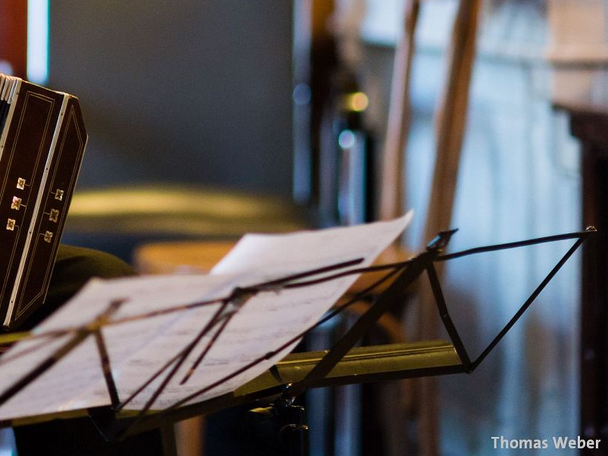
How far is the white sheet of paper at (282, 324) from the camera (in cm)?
381.3
